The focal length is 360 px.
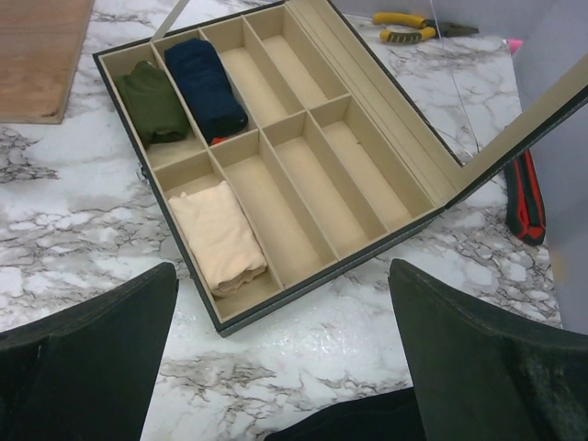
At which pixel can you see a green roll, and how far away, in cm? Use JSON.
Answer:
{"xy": [152, 103], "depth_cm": 37.7}

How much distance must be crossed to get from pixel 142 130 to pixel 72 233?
0.419 feet

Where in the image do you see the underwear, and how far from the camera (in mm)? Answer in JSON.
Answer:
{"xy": [207, 84], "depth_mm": 388}

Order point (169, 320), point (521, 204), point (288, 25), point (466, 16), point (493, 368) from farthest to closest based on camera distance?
point (466, 16) → point (288, 25) → point (521, 204) → point (169, 320) → point (493, 368)

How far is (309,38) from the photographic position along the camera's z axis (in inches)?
17.31

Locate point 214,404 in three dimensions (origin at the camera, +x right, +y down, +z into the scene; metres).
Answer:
(-0.072, 0.161, 0.316)

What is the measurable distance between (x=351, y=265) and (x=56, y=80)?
1.322ft

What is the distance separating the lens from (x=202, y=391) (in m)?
0.319

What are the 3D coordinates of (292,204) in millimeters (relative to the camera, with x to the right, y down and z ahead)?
(-4, -19, 379)

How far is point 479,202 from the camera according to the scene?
42.4 cm

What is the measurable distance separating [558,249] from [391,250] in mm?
197

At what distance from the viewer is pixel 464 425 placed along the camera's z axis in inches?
3.31

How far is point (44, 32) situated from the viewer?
1.469 ft

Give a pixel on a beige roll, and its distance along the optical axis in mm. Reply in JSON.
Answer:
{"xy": [220, 234], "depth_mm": 325}

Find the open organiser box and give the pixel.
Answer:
(303, 277)

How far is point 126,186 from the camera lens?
390 mm

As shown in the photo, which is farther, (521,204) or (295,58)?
(295,58)

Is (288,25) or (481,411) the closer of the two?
(481,411)

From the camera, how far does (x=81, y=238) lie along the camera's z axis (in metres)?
0.362

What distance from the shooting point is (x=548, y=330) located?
76 millimetres

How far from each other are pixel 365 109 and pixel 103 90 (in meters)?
0.317
